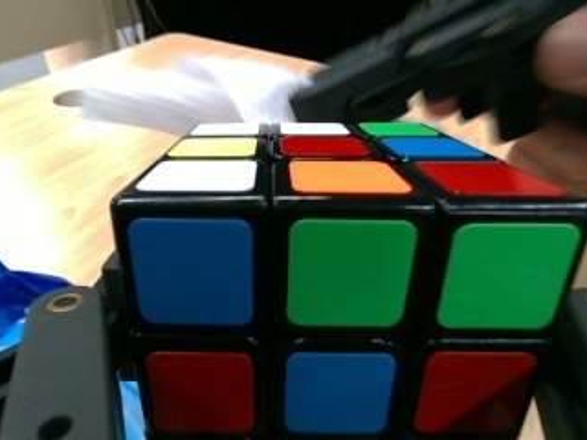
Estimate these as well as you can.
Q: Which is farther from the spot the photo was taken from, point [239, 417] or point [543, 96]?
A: point [543, 96]
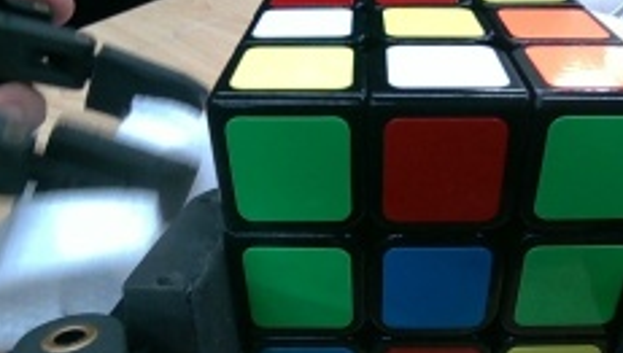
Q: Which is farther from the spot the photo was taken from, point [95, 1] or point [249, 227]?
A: point [95, 1]
